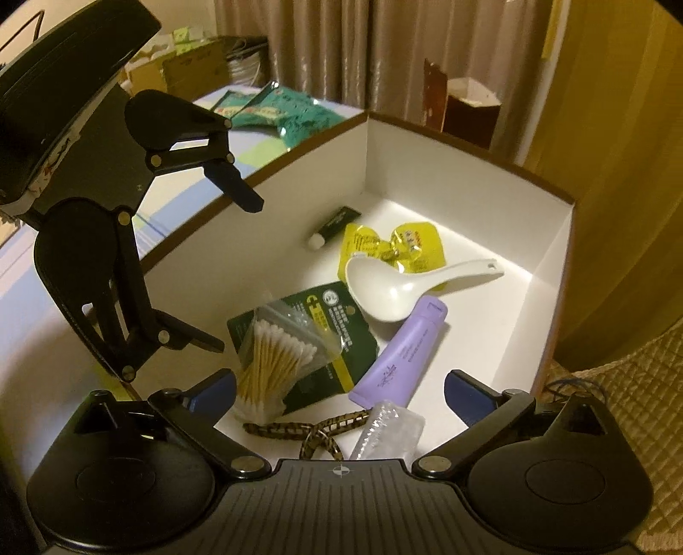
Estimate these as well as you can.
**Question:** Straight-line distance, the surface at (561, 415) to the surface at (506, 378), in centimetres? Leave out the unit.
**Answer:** 16.3

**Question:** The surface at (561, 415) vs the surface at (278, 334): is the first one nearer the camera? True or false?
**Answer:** true

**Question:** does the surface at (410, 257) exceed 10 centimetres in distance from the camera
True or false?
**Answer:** true

